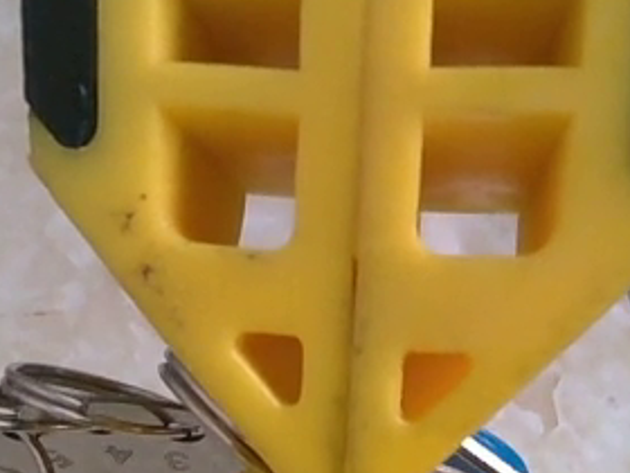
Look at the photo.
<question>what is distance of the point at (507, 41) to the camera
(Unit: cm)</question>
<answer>Approx. 7.3 cm</answer>
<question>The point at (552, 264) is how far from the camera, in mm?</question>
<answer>Approx. 65 mm</answer>
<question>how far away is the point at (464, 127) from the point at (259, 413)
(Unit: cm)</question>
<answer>Approx. 2.7 cm</answer>
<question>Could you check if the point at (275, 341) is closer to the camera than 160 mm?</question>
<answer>Yes</answer>
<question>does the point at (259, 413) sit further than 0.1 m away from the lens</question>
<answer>No</answer>
